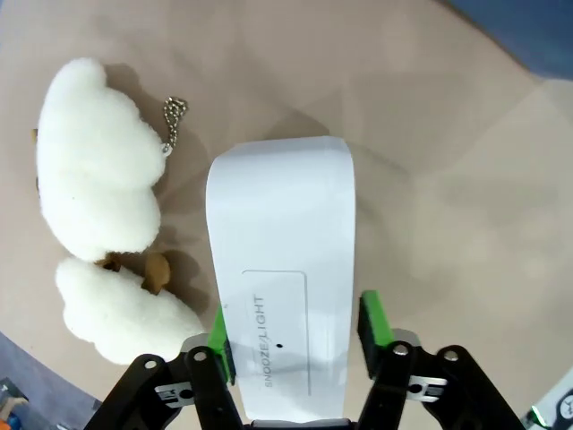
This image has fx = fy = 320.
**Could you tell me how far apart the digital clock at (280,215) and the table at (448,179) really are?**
11cm

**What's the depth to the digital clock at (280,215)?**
10cm

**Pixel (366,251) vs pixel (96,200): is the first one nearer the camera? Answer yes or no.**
No

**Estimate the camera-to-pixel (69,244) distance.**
15cm

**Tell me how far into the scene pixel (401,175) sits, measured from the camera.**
16cm

